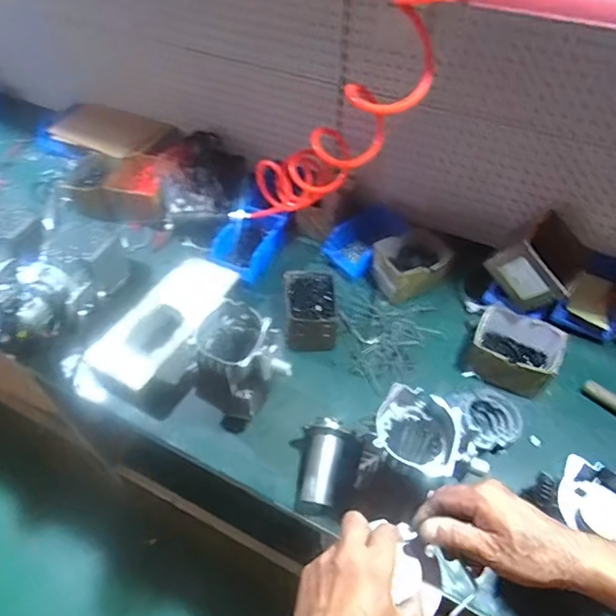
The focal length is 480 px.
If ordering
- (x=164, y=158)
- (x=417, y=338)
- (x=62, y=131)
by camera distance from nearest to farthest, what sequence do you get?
(x=417, y=338)
(x=164, y=158)
(x=62, y=131)

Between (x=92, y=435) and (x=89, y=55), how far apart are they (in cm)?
110.3

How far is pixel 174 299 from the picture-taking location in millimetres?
1001

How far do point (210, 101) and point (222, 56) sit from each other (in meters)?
0.132

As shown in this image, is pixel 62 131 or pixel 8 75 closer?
pixel 62 131

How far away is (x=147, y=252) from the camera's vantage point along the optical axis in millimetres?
1152

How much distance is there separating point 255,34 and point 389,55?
0.324 metres

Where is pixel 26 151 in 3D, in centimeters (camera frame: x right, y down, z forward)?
(-82.2, -45.9, 140.4)

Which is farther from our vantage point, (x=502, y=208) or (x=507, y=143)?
(x=502, y=208)

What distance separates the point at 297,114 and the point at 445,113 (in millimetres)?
358

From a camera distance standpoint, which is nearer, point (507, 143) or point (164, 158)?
point (507, 143)

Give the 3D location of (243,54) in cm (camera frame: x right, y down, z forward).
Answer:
(-14.7, -58.2, 110.0)

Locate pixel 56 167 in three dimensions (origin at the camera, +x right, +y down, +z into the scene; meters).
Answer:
(-0.706, -0.395, 1.349)

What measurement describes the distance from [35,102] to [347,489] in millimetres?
1622

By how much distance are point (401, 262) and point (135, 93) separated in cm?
91.3

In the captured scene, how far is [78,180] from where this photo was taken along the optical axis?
4.217 ft

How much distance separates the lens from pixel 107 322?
1.176 m

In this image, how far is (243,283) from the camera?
1061mm

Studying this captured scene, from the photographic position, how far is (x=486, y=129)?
0.959 m

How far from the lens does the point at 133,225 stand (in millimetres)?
1140

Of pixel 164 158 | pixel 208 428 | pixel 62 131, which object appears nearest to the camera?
pixel 208 428

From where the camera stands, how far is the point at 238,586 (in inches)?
51.31

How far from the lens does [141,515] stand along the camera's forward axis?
4.580 ft
